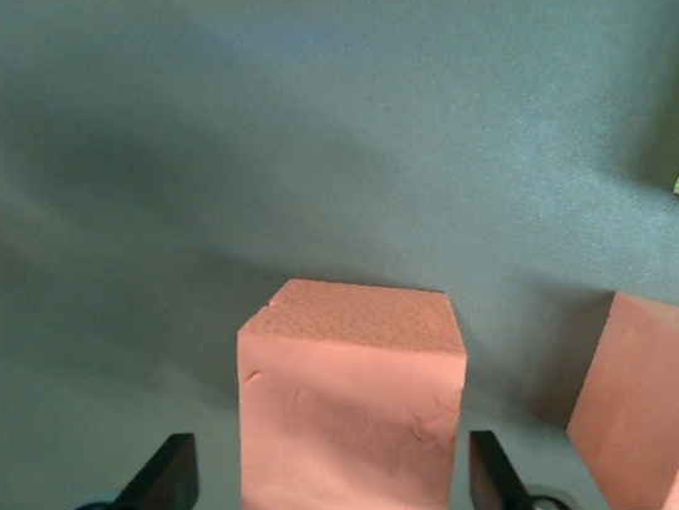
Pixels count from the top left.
Check whether point (393, 423) lies at a greater depth than point (51, 64).
Answer:
Nope
What is the Euclidean distance between point (51, 64) and point (207, 437) in meters?
Answer:
0.152 m
Determine whether point (207, 437) is located at a distance greater than 0.1 m from the camera.
Answer:
Yep
How much is the distance from point (430, 400) to point (227, 205) in meters?
Answer:
0.104 m
Report the depth value at point (227, 205). [meters]
Answer:
0.179 m
Less than 0.5 m from the camera: is that where point (152, 312) is?
Answer:
Yep
Is point (430, 400) farther from the camera than point (556, 318), or is it the other way around?
Answer:
Point (556, 318)
